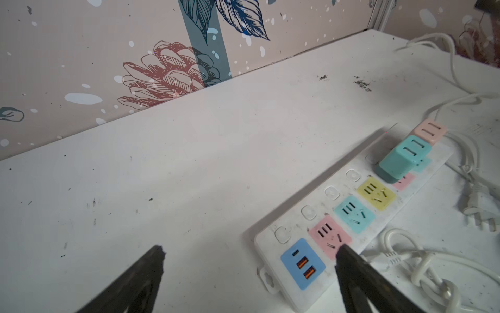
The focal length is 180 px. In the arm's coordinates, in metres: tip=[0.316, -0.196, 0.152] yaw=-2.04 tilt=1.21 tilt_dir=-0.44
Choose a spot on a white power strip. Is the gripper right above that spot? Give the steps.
White power strip: at (319, 201)
Where the gripper would land: (258, 292)
Gap right in the picture ≈ 0.082 m
Gap up in the picture ≈ 0.081 m
Picture right, in the arm's axes = (cos(yaw), sin(yaw)) = (cos(-2.04), sin(-2.04)) = (-0.452, -0.892)
Picture up, in the arm's axes = (-sin(yaw), cos(yaw)) = (0.892, -0.452)
Move = gap right × picture right + gap up × picture up = 0.082 × (-0.452, -0.892) + 0.081 × (0.892, -0.452) = (0.035, -0.110) m
New position = tip + move = (0.316, -0.196) + (0.035, -0.110) = (0.351, -0.306) m
Length of the move = √(0.035² + (-0.110)²) = 0.115 m
Lined up (within 0.02 m)? 0.115 ≥ 0.02, so no
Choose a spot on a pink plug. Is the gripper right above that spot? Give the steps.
Pink plug: at (430, 131)
Where the gripper would land: (258, 292)
Gap right in the picture ≈ 0.220 m
Gap up in the picture ≈ 0.135 m
Picture right, in the arm's axes = (cos(yaw), sin(yaw)) = (cos(-2.04), sin(-2.04)) = (-0.452, -0.892)
Picture up, in the arm's axes = (-sin(yaw), cos(yaw)) = (0.892, -0.452)
Move = gap right × picture right + gap up × picture up = 0.220 × (-0.452, -0.892) + 0.135 × (0.892, -0.452) = (0.021, -0.257) m
New position = tip + move = (0.316, -0.196) + (0.021, -0.257) = (0.337, -0.453) m
Length of the move = √(0.021² + (-0.257)²) = 0.258 m
Lined up (within 0.02 m)? 0.258 ≥ 0.02, so no
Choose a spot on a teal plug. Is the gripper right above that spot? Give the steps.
Teal plug: at (400, 160)
Where the gripper would land: (258, 292)
Gap right in the picture ≈ 0.170 m
Gap up in the picture ≈ 0.102 m
Picture right, in the arm's axes = (cos(yaw), sin(yaw)) = (cos(-2.04), sin(-2.04)) = (-0.452, -0.892)
Picture up, in the arm's axes = (-sin(yaw), cos(yaw)) = (0.892, -0.452)
Move = gap right × picture right + gap up × picture up = 0.170 × (-0.452, -0.892) + 0.102 × (0.892, -0.452) = (0.014, -0.198) m
New position = tip + move = (0.316, -0.196) + (0.014, -0.198) = (0.330, -0.394) m
Length of the move = √(0.014² + (-0.198)²) = 0.198 m
Lined up (within 0.02 m)? 0.198 ≥ 0.02, so no
